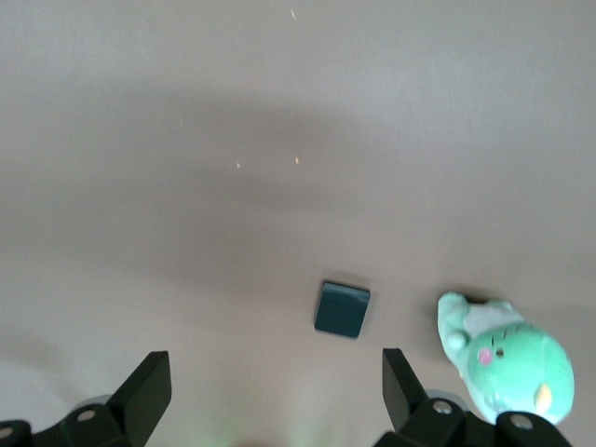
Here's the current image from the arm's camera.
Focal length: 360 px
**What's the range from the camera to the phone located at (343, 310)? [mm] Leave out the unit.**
546

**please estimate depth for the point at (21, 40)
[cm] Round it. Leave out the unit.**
49

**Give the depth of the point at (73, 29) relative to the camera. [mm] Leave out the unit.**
473

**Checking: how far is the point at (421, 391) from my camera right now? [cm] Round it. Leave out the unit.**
11

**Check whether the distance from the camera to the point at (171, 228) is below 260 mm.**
No.

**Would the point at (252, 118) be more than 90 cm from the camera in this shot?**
No.

